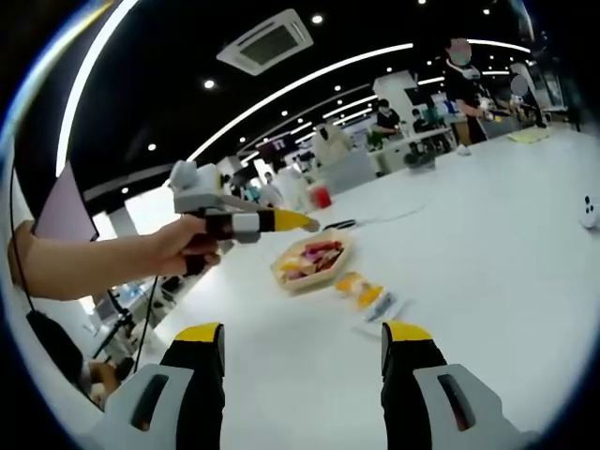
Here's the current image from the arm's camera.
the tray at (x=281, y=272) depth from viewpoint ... 0.47 m
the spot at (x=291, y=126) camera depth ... 5.13 m
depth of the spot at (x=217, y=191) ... 0.24 m
